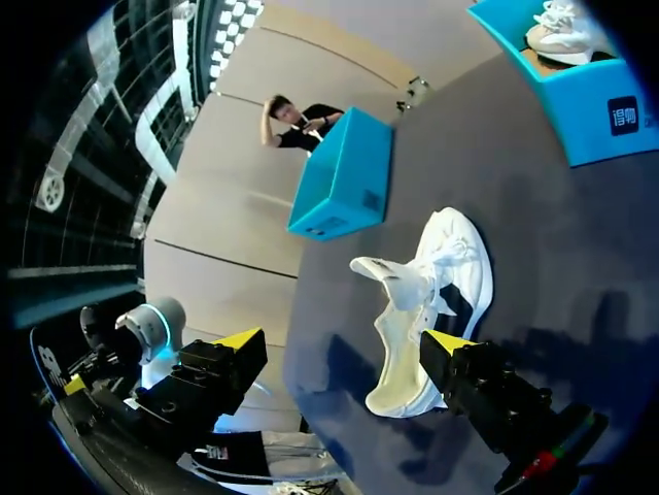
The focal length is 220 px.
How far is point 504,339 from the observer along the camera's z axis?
19.6cm

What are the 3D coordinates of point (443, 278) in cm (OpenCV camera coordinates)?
(11.5, 2.9, 23.3)

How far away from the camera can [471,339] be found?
239mm

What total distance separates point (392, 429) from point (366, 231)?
45.9 centimetres

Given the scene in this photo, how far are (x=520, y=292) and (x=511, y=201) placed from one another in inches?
4.86

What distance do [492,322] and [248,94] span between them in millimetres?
2229

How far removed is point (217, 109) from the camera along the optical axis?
4.540 feet

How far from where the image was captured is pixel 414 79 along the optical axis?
172.4 centimetres

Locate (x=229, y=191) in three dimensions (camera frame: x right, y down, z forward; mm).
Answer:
(-980, -531, 1613)

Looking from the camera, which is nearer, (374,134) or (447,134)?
(447,134)

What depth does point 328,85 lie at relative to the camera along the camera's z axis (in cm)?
163.9

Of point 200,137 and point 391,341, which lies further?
point 200,137

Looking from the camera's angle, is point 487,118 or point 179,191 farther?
point 179,191

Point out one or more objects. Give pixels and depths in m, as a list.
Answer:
- white shoe [432, 299]: 0.217 m

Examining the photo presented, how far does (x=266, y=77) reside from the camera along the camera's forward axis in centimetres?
142.2

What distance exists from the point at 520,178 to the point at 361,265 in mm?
255

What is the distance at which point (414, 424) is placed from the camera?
10.15 inches

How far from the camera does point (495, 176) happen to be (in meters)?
0.253
